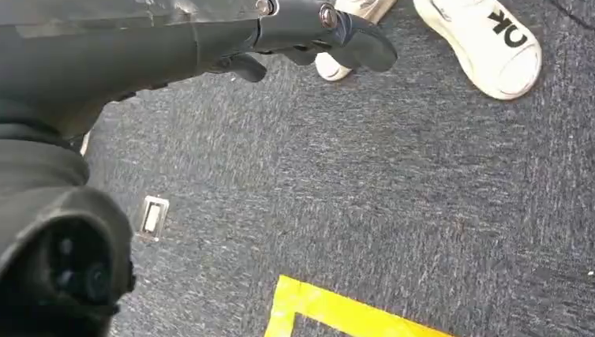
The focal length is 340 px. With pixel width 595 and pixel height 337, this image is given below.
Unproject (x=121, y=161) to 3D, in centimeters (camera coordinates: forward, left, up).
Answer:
(117.4, 59.5, 2.4)

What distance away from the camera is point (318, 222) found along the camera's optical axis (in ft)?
2.328

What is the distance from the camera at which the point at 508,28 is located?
55.5 centimetres

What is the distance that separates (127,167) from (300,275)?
2.491 ft

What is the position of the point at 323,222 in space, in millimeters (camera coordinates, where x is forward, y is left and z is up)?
(704, -54, -112)

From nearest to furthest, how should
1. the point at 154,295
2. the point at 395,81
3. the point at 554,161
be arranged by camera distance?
1. the point at 554,161
2. the point at 395,81
3. the point at 154,295

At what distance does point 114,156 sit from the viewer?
1.210m

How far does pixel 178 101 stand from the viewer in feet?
3.546

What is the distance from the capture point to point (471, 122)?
23.43 inches

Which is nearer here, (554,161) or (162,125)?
(554,161)

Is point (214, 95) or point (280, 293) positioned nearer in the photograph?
point (280, 293)

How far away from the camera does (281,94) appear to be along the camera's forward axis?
33.69 inches

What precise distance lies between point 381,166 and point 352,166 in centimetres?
6.3

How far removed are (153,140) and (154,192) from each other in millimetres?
176

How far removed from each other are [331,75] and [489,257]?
1.596 feet

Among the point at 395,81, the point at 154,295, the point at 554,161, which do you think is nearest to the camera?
the point at 554,161

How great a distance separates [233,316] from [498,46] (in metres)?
0.762

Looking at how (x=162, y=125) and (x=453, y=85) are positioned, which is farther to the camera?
(x=162, y=125)

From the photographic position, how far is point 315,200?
2.387 feet

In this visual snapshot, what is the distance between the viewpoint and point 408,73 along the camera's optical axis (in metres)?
0.685

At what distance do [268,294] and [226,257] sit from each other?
15.1 cm

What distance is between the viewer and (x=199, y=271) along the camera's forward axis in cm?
86.0

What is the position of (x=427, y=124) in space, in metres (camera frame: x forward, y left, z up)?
(0.637, -0.250, 0.085)
